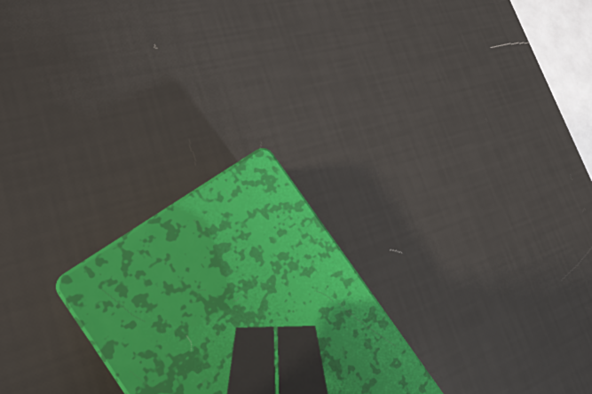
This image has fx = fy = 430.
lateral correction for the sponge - left: 0.5 inches
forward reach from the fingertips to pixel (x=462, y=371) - 2.4 inches
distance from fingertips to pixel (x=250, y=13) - 5.6 inches
